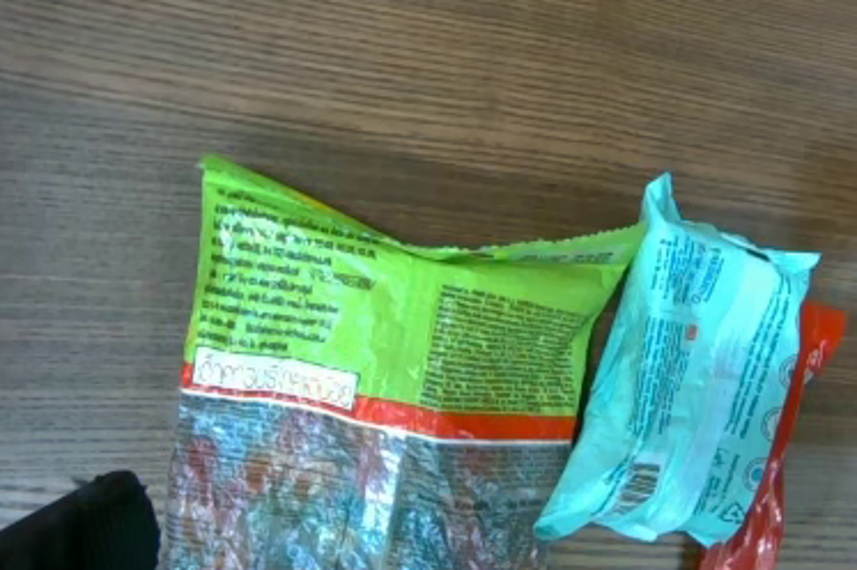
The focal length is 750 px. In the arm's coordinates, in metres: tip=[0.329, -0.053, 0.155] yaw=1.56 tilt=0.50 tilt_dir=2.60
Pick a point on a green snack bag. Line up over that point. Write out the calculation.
Green snack bag: pixel (382, 371)
Spot straight below the gripper: (407, 341)
Gap right in the picture: about -0.008 m
Gap up in the picture: about -0.009 m
Picture right, in the arm's axes = (cos(yaw), sin(yaw)) = (cos(1.56), sin(1.56)) = (0.011, 1.000)
Picture up, in the arm's axes = (-sin(yaw), cos(yaw)) = (-1.000, 0.011)
Move = gap right * picture right + gap up * picture up = -0.008 * (0.011, 1.000) + (-0.009) * (-1.000, 0.011) = (0.009, -0.008) m
Goal = tip + move = (0.329, -0.053) + (0.009, -0.008) = (0.338, -0.061) m
Distance to move = sqrt(0.009^2 + (-0.008)^2) = 0.012 m
Already lined up (within 0.02 m)? 0.012 < 0.02, so yes
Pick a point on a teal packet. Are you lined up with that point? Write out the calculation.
Teal packet: pixel (662, 474)
Spot straight below the gripper: (407, 341)
Gap right in the picture: about 0.084 m
Gap up in the picture: about -0.046 m
Picture right, in the arm's axes = (cos(yaw), sin(yaw)) = (cos(1.56), sin(1.56)) = (0.011, 1.000)
Picture up, in the arm's axes = (-sin(yaw), cos(yaw)) = (-1.000, 0.011)
Move = gap right * picture right + gap up * picture up = 0.084 * (0.011, 1.000) + (-0.046) * (-1.000, 0.011) = (0.047, 0.083) m
Goal = tip + move = (0.329, -0.053) + (0.047, 0.083) = (0.376, 0.030) m
Distance to move = sqrt(0.047^2 + 0.083^2) = 0.095 m
Lined up (within 0.02 m)? 0.095 >= 0.02, so no
